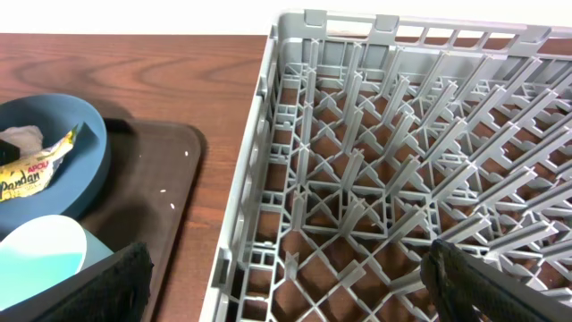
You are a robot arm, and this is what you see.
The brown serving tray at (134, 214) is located 31 centimeters from the end effector's fingertips.
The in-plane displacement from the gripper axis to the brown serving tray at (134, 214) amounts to 18 centimeters left and 13 centimeters down.
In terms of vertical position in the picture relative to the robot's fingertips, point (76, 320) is further down.
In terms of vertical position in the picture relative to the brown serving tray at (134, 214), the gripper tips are further down.
